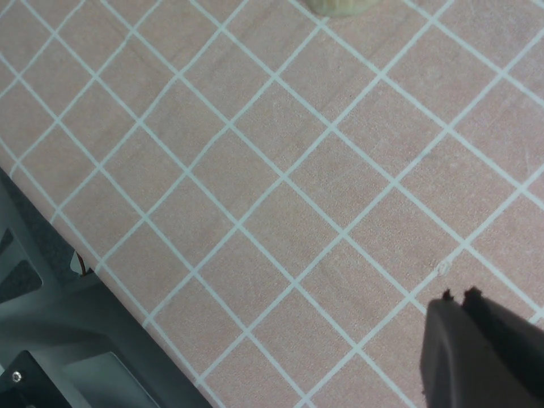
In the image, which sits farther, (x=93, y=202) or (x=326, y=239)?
(x=93, y=202)

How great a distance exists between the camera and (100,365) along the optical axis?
1.541 feet

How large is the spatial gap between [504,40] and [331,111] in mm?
100

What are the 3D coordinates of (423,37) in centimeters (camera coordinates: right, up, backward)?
(8.6, 9.5, -30.0)

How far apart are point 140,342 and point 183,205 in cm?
32.9

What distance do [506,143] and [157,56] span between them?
0.726 ft

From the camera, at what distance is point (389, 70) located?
303 millimetres

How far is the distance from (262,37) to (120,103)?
10.5 cm

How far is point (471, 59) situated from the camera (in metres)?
0.291

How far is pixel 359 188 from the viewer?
0.975 feet

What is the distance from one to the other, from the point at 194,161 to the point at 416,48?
0.148 m

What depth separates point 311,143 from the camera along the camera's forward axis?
30.9 cm

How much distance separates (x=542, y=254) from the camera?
26.8 cm

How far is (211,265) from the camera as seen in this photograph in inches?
12.35

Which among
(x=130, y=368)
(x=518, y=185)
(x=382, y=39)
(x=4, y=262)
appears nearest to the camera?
(x=518, y=185)

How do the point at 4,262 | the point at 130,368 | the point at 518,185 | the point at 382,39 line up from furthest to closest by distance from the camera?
the point at 130,368 → the point at 4,262 → the point at 382,39 → the point at 518,185

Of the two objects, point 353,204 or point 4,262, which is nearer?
point 353,204

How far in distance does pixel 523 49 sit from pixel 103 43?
26.3cm

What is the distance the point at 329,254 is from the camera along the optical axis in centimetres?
29.5

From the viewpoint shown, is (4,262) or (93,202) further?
(4,262)

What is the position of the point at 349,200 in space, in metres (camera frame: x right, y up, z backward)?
(0.045, 0.002, -0.298)

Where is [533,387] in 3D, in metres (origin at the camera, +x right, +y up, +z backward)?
(0.041, -0.029, -0.082)

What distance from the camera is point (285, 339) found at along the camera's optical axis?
0.970 feet
